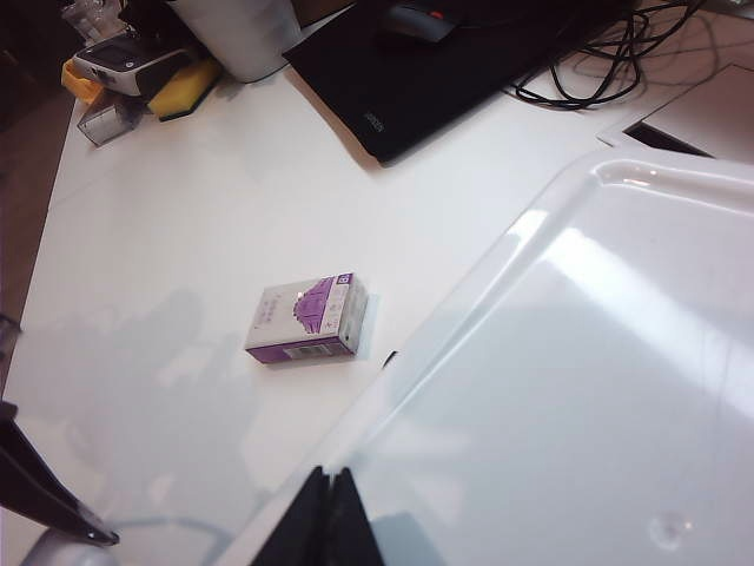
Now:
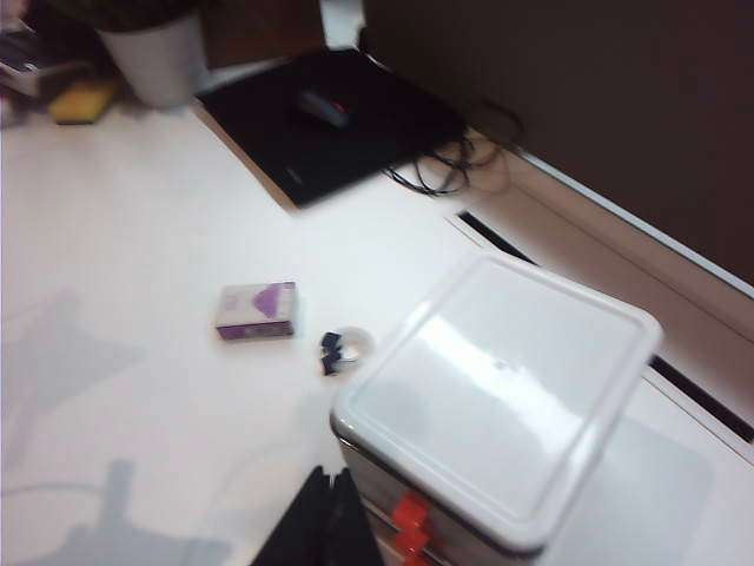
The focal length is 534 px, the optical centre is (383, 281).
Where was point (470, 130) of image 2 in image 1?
[643, 1]
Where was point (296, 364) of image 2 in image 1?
[350, 405]
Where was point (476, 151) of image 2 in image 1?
[656, 28]
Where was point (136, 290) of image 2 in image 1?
[187, 300]
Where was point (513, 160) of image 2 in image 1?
[727, 26]
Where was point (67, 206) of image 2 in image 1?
[149, 207]
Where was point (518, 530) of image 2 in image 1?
out of view
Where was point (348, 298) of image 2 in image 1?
[437, 291]
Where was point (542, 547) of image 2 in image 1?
out of view
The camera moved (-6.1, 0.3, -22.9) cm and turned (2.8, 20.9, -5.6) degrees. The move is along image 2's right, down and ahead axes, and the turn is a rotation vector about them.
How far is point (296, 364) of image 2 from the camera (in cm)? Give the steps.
Match in image 1: (350, 405)
Lens distortion: small
Without the rotation = (350, 405) rotated by (-2.8, -20.9, 5.6) degrees = (123, 433)
Disparity in x = 123 - 296 = -173 px
Pixels from centre = 123 - 383 = -260 px
Depth = (focal length * move right - pixels from centre * move ahead) / disparity = (534 * (-6.1) - (-260) * (-22.9)) / (-173) = (-3257.4 - 5954) / (-173) = -9211.4 / (-173) = 53.2 cm
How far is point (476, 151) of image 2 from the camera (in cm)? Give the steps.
Match in image 1: (656, 28)
Lens distortion: small
Without the rotation = (656, 28) rotated by (-2.8, -20.9, 5.6) degrees = (457, 100)
Disparity in y = 100 - 151 = -51 px
Pixels from centre = 100 - 281 = -181 px
Depth = (focal length * move down - pixels from centre * move ahead) / disparity = (534 * 0.3 - (-181) * (-22.9)) / (-51) = (160.2 - 4144.9) / (-51) = -3984.7 / (-51) = 78.1 cm
